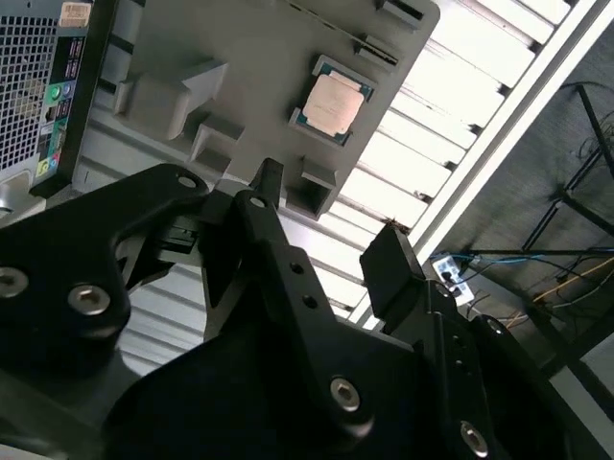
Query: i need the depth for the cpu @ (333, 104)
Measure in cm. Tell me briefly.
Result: I'd say 32.2 cm.
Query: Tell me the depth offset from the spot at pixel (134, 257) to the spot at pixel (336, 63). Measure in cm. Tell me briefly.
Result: Looks like 22.1 cm.
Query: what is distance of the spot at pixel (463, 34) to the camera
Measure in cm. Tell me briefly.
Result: It's 31.6 cm away.
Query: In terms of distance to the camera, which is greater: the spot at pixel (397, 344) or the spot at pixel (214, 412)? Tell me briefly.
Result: The spot at pixel (397, 344).
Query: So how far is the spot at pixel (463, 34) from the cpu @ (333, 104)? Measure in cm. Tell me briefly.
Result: Just about 12.4 cm.
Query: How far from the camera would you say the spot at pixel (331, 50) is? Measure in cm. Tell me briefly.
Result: It's 31.6 cm away.
